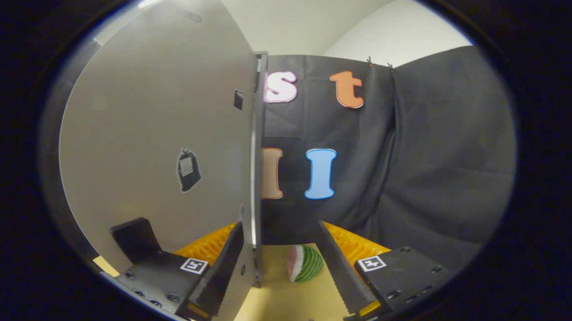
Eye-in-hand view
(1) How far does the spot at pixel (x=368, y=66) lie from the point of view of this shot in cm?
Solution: 68.6 cm.
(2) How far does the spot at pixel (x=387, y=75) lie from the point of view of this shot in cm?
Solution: 66.2 cm.
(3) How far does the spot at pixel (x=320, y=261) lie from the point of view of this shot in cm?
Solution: 60.2 cm.
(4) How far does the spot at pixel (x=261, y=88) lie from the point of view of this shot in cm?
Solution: 32.9 cm.
